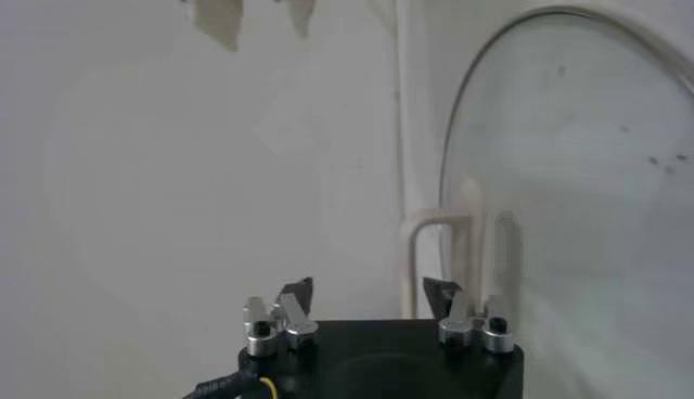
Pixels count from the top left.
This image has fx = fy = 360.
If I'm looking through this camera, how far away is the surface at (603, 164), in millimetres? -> about 141 mm
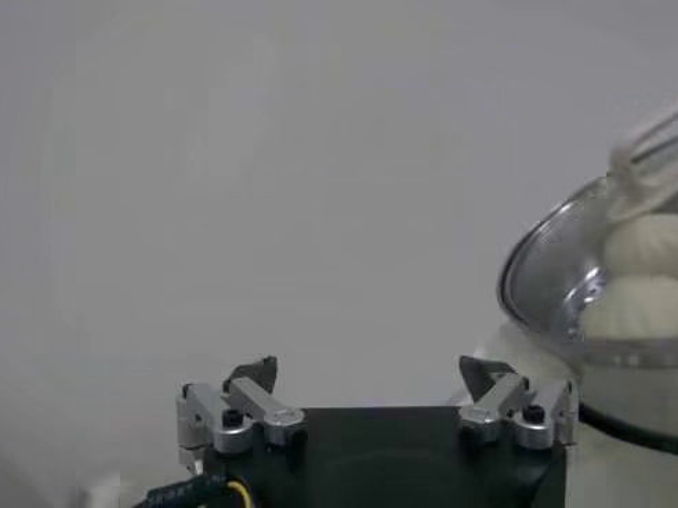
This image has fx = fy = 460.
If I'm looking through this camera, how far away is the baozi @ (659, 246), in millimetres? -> about 327 mm
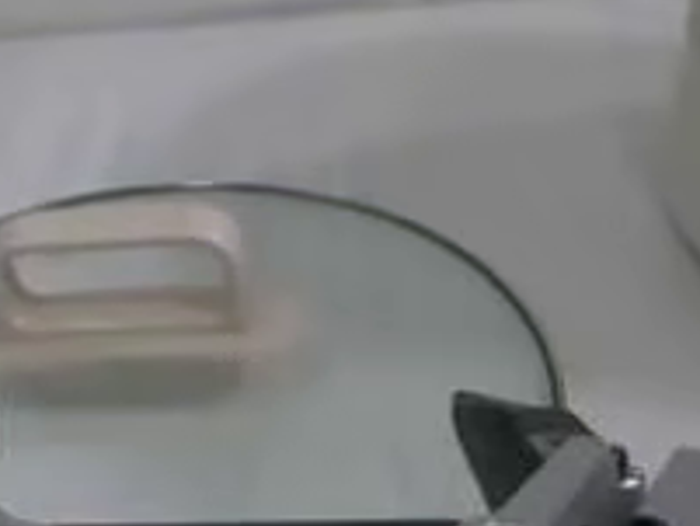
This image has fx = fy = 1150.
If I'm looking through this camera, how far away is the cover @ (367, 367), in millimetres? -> about 412 mm
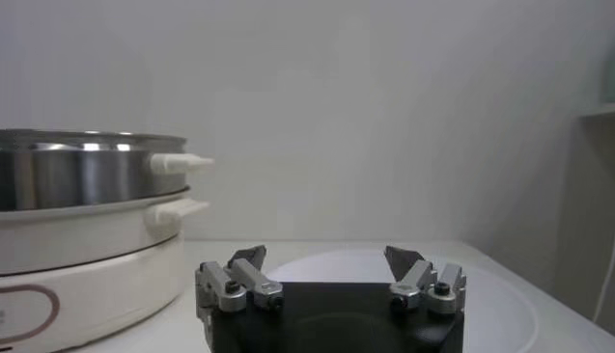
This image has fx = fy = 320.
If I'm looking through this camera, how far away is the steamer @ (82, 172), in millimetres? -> about 305 mm
